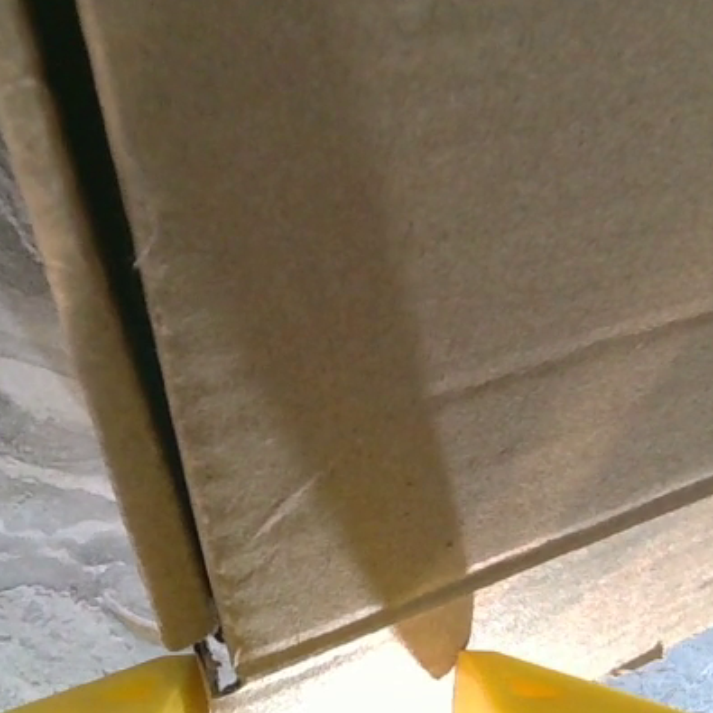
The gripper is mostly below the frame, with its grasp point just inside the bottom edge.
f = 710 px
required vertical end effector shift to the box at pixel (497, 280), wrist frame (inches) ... 2.2 up
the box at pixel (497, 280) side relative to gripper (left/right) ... right
